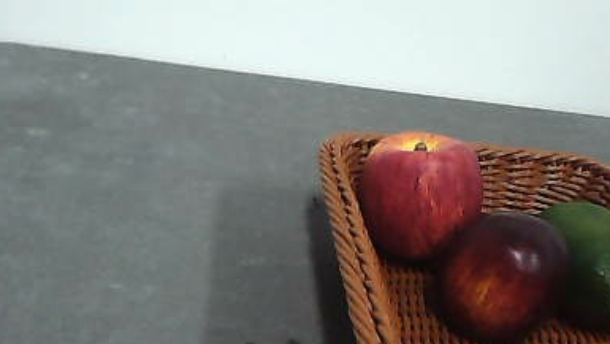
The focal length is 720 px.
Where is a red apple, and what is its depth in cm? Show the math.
Pixel: (422, 183)
Opposite edges: (421, 133), (421, 259)
Size in the image = 259 - 133 = 126 px
Real size ~ 7.1 cm
Depth = focal length * real size / size in the image = 720 * 7.1 / 126 = 40.6 cm
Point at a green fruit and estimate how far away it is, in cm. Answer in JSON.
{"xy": [607, 281], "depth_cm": 35.6}
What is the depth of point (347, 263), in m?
0.317
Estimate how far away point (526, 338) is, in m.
0.361
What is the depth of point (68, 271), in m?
0.381
